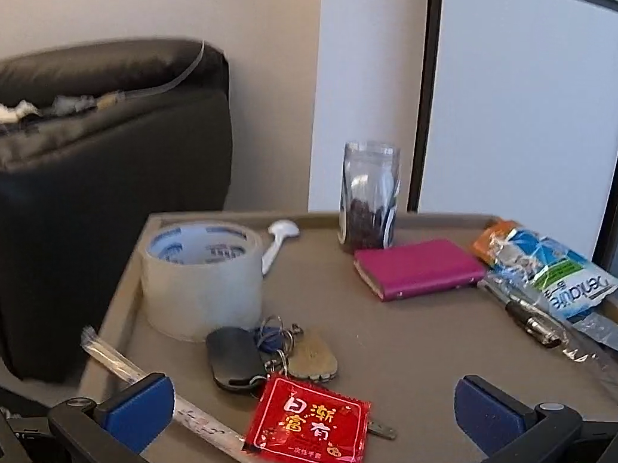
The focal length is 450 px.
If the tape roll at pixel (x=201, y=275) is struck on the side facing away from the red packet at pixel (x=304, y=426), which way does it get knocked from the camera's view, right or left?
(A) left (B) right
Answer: (B) right
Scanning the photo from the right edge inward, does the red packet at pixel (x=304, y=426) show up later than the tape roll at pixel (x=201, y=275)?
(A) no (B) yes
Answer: (A) no
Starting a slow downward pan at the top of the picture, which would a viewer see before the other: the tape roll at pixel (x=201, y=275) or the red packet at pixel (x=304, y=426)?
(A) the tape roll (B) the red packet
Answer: (A) the tape roll
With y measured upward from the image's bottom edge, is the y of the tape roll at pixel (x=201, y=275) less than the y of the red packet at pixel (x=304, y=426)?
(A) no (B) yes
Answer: (A) no
